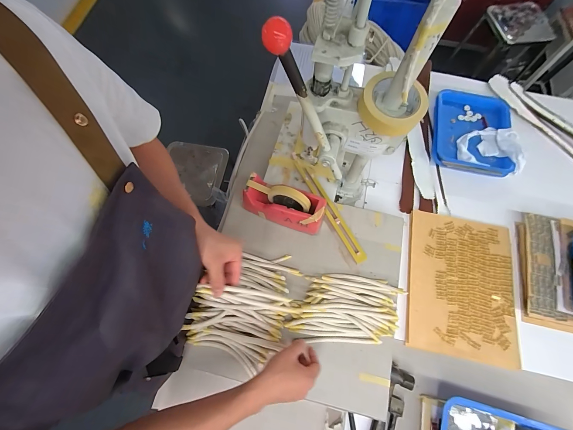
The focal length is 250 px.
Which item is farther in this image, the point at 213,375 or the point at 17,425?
the point at 213,375

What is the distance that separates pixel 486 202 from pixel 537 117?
1.222 ft

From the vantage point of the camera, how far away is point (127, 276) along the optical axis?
286 mm

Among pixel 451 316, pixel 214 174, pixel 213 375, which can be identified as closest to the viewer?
pixel 213 375

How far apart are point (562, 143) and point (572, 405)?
0.711 metres

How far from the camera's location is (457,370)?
0.580 metres

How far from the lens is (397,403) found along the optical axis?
0.549 m

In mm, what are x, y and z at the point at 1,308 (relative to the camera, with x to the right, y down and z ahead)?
(-201, 66, 178)

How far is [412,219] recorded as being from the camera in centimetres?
69.4

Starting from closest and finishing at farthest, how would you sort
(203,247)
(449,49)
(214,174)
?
(203,247) < (214,174) < (449,49)

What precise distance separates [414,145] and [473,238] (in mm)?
314

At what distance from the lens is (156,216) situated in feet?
1.052

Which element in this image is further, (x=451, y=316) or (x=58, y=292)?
(x=451, y=316)

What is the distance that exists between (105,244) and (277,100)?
2.381ft

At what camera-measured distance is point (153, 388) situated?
1.708 ft

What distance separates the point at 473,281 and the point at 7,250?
0.831m

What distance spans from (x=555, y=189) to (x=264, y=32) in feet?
3.008

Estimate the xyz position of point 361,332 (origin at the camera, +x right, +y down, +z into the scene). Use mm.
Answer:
(160, 250, 536)

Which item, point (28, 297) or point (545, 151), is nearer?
point (28, 297)

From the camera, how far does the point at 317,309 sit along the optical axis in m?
0.543

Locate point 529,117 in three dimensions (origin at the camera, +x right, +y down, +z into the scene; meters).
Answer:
(0.775, -0.311, 0.802)

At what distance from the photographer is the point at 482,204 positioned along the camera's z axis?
70.5 centimetres

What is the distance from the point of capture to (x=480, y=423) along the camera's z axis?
20.28 inches
